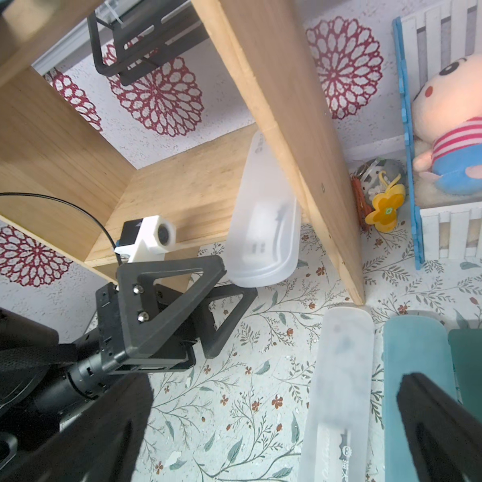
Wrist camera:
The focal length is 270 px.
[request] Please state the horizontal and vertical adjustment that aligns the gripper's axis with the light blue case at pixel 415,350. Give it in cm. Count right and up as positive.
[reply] +17.9, -18.9
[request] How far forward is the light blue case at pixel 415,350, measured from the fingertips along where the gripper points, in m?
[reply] 0.187
